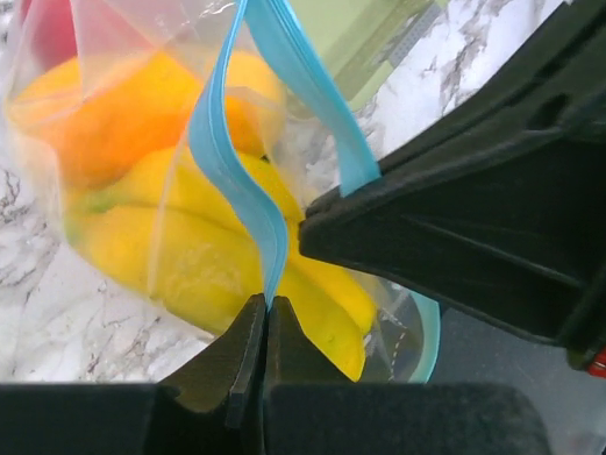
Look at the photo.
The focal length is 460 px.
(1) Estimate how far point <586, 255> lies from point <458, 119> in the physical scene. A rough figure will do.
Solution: 5 centimeters
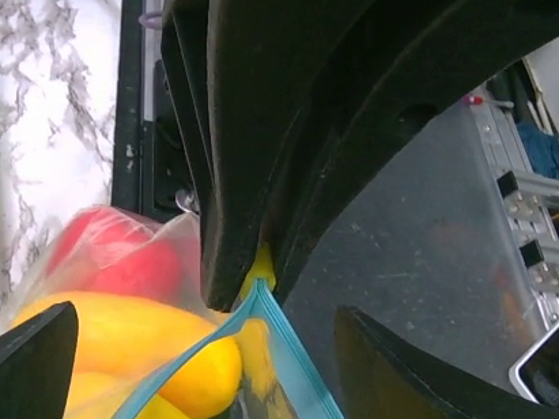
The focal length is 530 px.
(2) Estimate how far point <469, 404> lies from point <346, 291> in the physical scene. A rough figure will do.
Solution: 50 centimeters
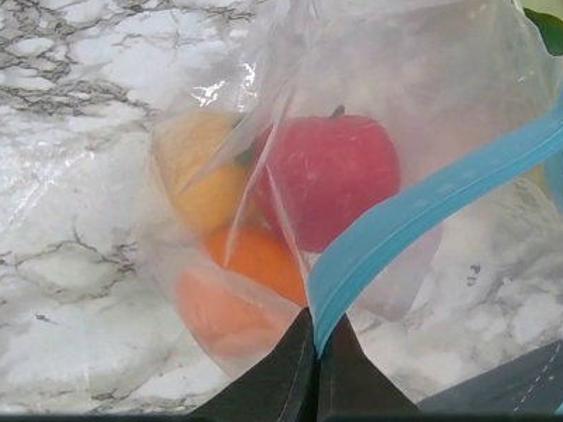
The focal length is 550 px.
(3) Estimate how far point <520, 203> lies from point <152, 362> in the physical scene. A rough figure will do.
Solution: 33 centimeters
